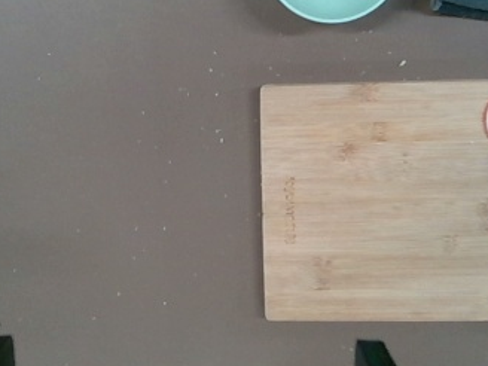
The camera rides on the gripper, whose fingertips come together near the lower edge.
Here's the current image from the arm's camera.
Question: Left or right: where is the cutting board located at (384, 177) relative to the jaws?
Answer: Right.

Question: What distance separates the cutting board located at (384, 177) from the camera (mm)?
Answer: Approx. 543 mm.

